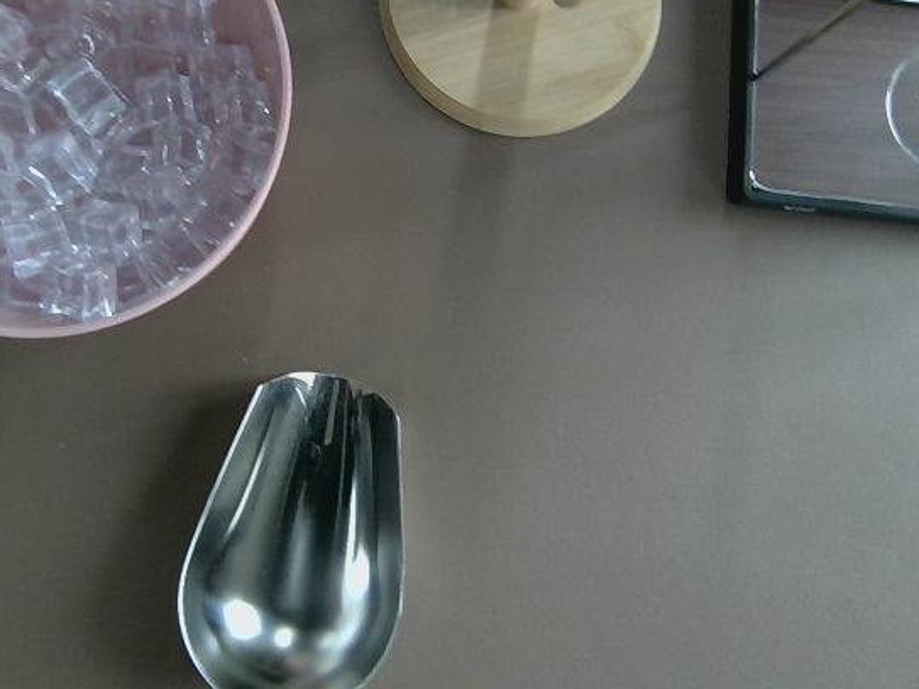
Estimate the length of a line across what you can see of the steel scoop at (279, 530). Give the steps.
True span ≈ 9.3 cm
Edge pixels: (197, 530), (400, 530)
Span in the image = 400 − 197 = 203 px
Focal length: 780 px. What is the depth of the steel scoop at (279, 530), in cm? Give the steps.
Depth = focal length × true span ÷ span in the image = 780 × 9.3 ÷ 203 = 35.7 cm
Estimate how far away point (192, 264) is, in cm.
33.4
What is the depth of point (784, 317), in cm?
41.3
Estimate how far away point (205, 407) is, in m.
0.398
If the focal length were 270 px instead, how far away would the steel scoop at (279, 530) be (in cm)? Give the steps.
Depth = focal length × true span ÷ span in the image = 270 × 9.3 ÷ 203 = 12.4 cm
